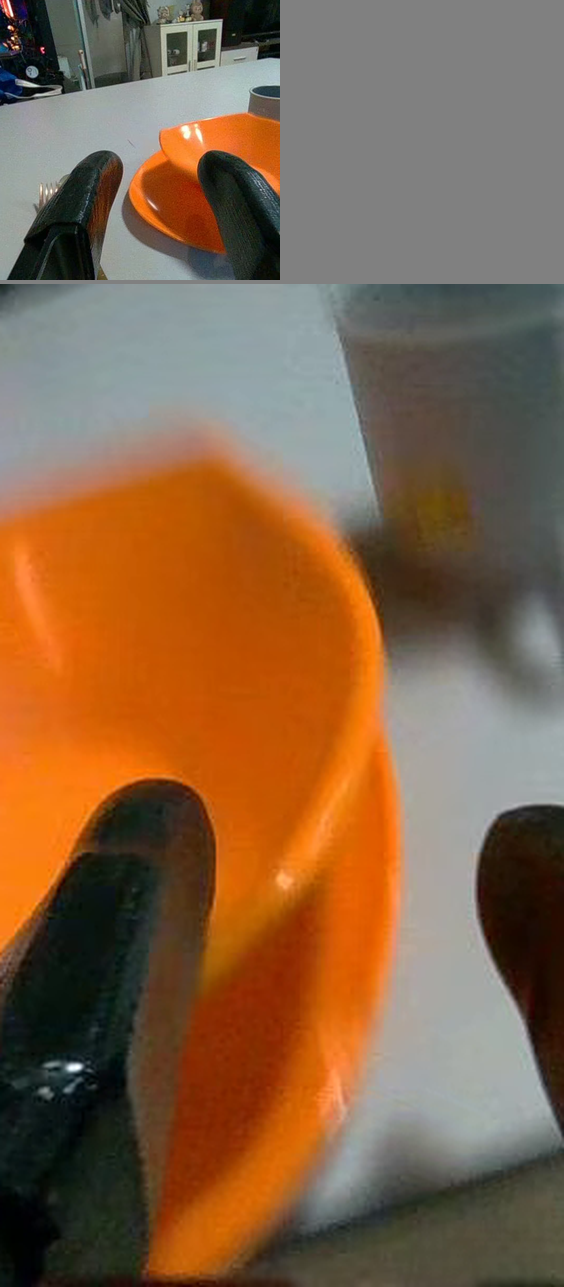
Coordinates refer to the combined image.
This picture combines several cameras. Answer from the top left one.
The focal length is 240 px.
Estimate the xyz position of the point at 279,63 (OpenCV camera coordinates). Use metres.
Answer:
(0.531, -0.291, 0.888)

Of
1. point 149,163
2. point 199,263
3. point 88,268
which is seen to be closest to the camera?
point 88,268

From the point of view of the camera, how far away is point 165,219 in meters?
0.237

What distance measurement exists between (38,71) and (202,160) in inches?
39.06

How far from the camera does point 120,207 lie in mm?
268

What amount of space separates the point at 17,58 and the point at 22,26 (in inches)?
10.34

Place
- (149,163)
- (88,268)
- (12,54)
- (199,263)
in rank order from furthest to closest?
(12,54)
(149,163)
(199,263)
(88,268)

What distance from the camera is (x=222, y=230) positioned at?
0.280ft

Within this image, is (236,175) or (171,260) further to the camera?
(171,260)

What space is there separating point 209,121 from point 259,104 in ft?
0.317

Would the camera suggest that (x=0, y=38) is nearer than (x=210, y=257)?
No

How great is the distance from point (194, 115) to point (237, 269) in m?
0.450

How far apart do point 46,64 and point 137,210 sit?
39.02 inches

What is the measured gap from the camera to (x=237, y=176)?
73 millimetres

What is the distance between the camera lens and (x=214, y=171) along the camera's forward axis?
0.089 meters

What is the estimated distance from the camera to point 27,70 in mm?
922

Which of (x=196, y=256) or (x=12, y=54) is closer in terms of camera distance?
(x=196, y=256)

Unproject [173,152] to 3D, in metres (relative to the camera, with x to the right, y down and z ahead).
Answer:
(0.040, 0.015, 0.280)

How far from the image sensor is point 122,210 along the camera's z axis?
26.4cm

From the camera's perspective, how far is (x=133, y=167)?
0.334 m

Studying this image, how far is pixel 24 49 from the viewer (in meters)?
1.097

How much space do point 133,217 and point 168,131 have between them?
0.116 m

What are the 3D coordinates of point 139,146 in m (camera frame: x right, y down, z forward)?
(-0.001, 0.010, 0.393)
